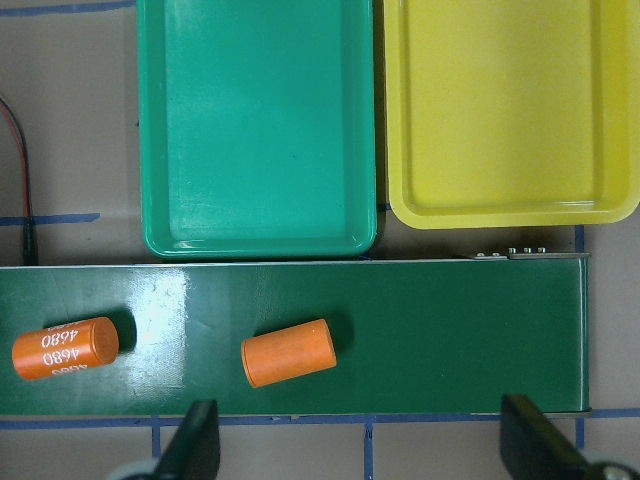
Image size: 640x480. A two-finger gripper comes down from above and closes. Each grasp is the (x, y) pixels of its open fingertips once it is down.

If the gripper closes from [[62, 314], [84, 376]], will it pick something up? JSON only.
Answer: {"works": true}

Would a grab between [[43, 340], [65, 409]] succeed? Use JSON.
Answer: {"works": false, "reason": "finger_hits_object"}

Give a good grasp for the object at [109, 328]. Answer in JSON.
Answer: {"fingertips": [[61, 313], [78, 379]]}

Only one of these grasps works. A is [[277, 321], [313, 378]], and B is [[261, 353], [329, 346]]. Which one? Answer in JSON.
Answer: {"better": "A", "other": "too_narrow"}

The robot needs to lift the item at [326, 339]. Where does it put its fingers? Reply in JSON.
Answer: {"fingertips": [[280, 318], [299, 384]]}

